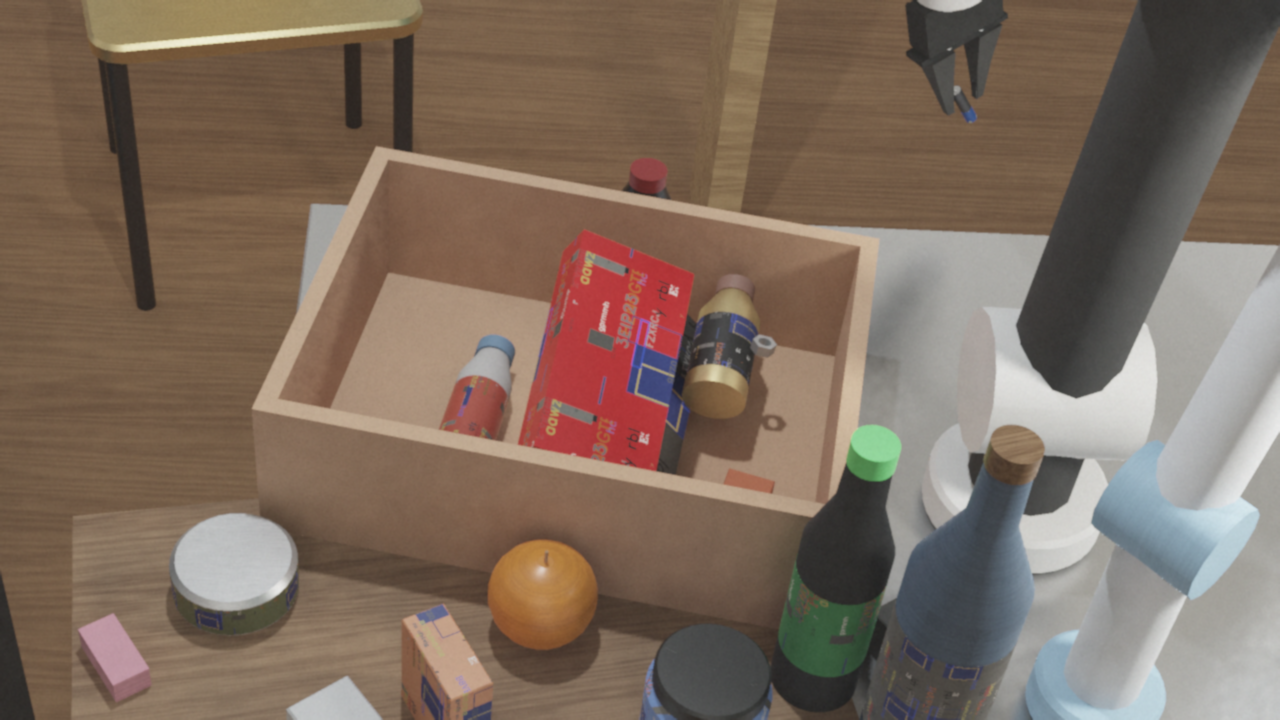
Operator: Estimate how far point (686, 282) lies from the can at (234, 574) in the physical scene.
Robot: roughly 0.38 meters
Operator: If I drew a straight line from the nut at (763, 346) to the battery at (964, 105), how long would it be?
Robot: roughly 0.36 meters
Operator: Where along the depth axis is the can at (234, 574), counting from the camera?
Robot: roughly 1.20 meters
